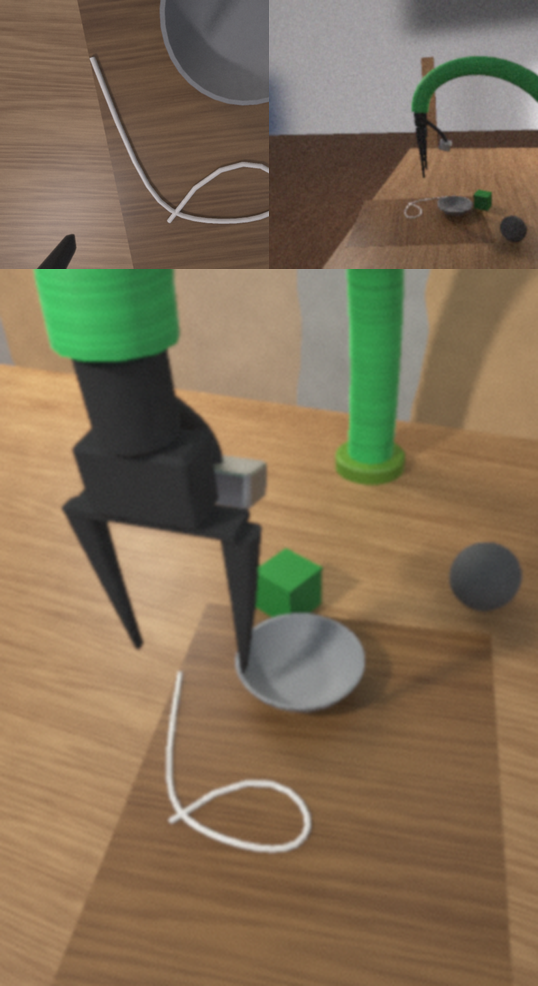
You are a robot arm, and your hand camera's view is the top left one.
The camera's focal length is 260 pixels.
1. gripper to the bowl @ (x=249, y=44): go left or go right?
From what I can see, right.
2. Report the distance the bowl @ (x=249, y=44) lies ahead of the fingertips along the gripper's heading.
11.3cm along the approach axis.
